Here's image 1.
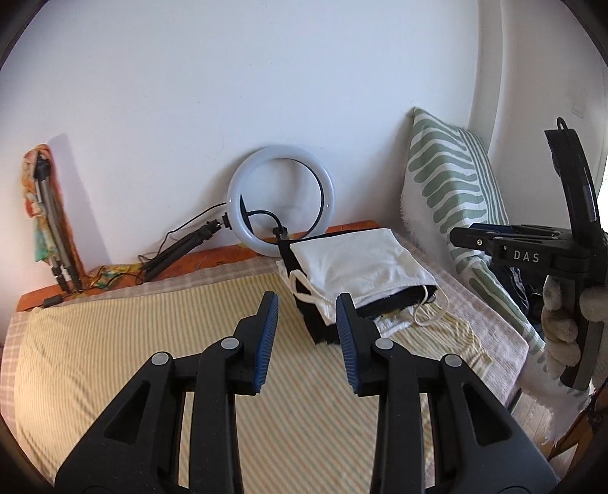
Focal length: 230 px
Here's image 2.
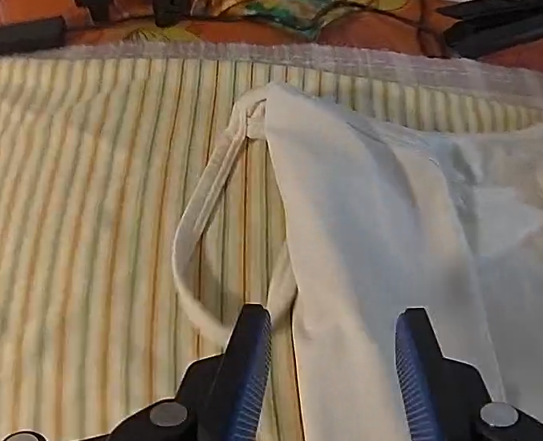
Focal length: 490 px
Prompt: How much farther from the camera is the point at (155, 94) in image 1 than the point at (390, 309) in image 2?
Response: 12.9 cm

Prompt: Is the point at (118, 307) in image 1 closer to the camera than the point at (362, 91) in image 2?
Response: no

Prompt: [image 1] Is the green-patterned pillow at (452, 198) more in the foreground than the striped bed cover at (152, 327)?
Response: no

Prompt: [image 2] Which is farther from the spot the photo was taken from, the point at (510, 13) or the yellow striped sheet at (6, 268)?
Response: the point at (510, 13)

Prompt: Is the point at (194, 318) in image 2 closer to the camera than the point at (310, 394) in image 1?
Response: yes

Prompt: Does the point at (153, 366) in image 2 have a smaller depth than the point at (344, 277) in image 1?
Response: yes

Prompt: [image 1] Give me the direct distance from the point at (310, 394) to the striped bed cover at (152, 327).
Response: roughly 27.9 cm

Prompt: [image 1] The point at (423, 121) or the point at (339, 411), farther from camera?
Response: the point at (423, 121)

